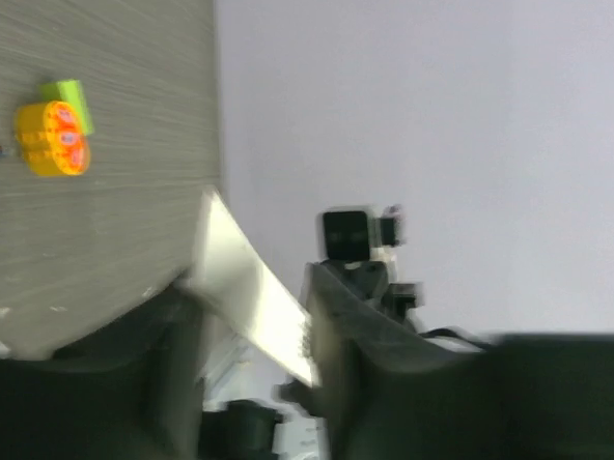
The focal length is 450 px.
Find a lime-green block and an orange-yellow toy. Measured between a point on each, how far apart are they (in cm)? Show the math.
Lime-green block: at (64, 91), depth ≈ 39.3 cm
Orange-yellow toy: at (55, 148), depth ≈ 37.0 cm
Gap in the image plane ≈ 5.4 cm
Depth gap = 39.3 − 37.0 = 2.3 cm
Distance = √(gap in the image plane² + depth gap²) = √(5.4² + 2.3²) = 5.9 cm
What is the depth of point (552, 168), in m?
0.724
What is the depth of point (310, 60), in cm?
80.5
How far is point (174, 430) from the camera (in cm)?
9.1
